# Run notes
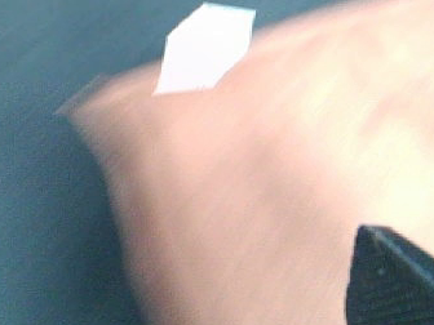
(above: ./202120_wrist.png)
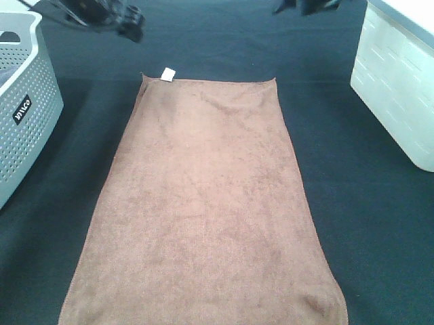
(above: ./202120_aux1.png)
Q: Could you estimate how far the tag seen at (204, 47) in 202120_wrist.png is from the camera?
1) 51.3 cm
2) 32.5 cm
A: 2) 32.5 cm
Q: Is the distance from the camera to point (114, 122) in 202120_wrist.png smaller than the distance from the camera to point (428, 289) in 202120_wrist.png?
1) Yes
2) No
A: 2) No
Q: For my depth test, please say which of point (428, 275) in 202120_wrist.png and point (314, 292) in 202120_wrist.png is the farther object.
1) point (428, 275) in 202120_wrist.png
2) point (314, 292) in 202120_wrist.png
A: 2) point (314, 292) in 202120_wrist.png
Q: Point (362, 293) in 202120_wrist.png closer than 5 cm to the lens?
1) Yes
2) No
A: 2) No
